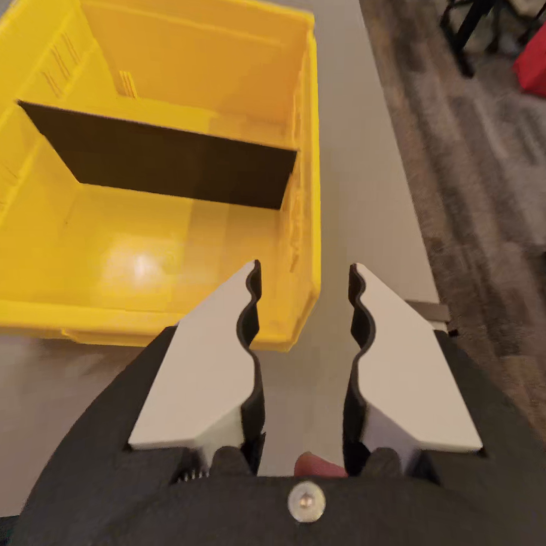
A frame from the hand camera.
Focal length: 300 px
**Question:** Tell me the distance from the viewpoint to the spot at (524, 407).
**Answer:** around 91.6 centimetres

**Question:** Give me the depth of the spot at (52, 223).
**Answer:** around 26.8 centimetres

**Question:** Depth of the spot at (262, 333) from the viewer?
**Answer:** around 19.3 centimetres

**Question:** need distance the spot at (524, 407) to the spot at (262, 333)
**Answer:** around 121.5 centimetres

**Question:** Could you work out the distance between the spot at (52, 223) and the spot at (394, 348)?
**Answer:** around 28.6 centimetres

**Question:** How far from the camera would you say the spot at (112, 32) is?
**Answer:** around 31.6 centimetres

